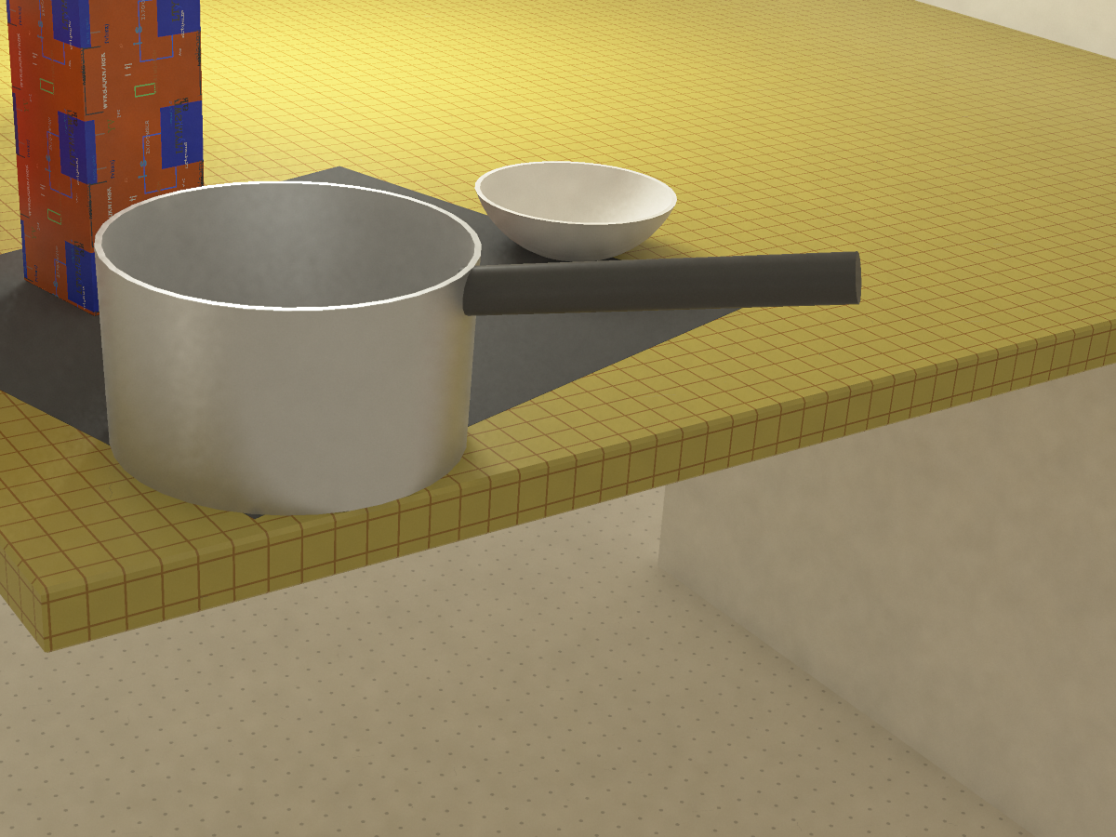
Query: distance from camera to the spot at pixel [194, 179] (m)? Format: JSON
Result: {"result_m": 0.977}
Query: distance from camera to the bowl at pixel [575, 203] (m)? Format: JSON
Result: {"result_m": 1.142}
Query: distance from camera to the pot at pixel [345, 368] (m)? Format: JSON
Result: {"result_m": 0.749}
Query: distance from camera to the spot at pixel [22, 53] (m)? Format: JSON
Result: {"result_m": 0.937}
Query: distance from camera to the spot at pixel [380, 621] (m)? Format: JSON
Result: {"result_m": 2.264}
